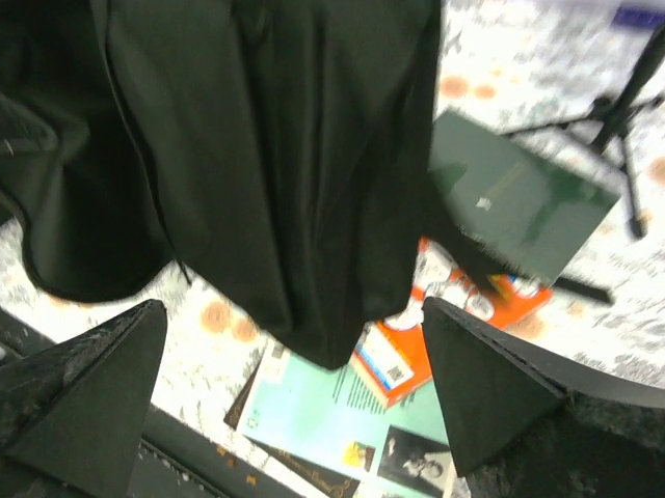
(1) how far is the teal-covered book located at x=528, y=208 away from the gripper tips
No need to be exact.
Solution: Roughly 41 centimetres.
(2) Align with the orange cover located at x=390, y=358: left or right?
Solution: For the orange cover, it's right.
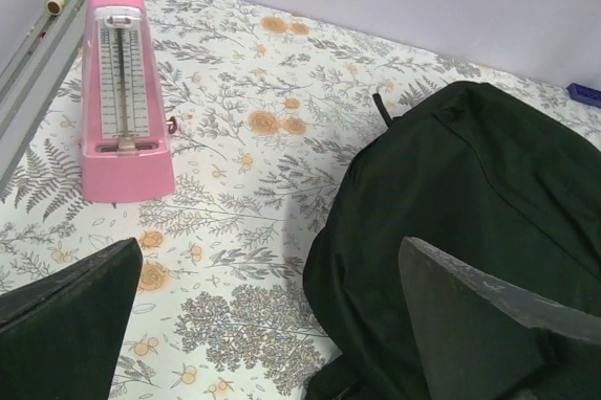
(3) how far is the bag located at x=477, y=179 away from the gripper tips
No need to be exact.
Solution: Roughly 33 centimetres.
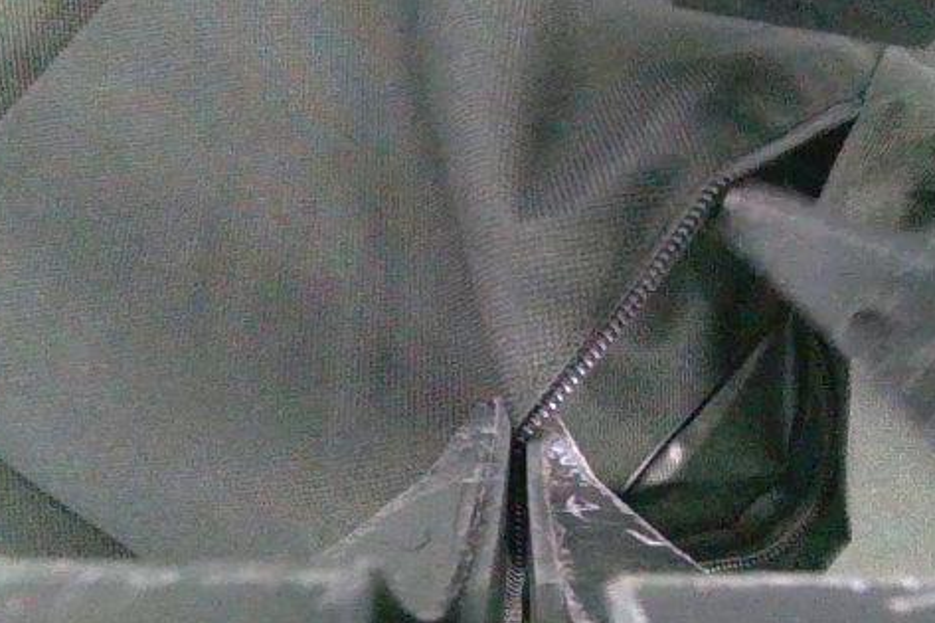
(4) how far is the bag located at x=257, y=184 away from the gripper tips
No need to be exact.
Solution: Roughly 8 centimetres.
